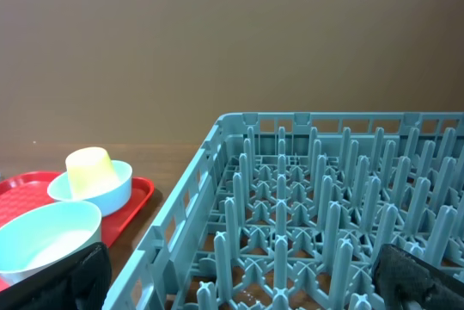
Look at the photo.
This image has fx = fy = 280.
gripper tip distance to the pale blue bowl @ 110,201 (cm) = 36.0
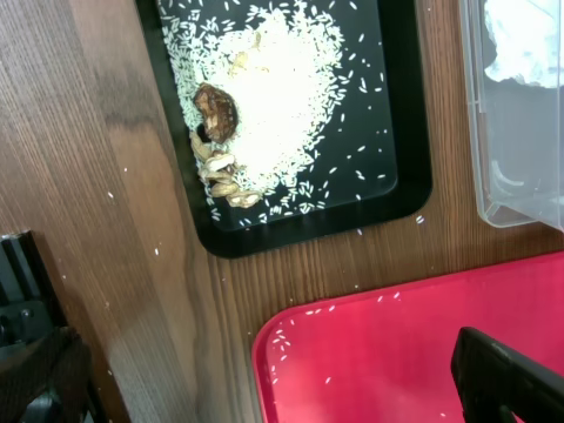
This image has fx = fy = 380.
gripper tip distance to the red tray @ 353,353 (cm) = 31.5
